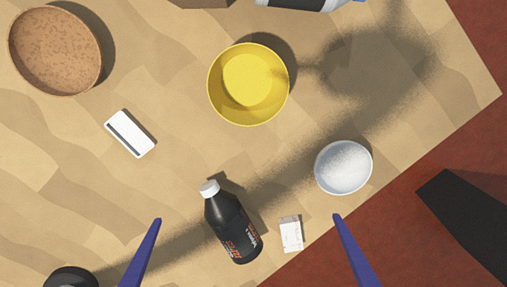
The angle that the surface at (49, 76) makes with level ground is 35 degrees.
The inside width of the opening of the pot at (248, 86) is 4.1 inches.
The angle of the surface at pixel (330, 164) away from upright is 90 degrees.
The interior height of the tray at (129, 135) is 0.3 inches.
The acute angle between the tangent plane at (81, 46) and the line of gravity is 90 degrees.
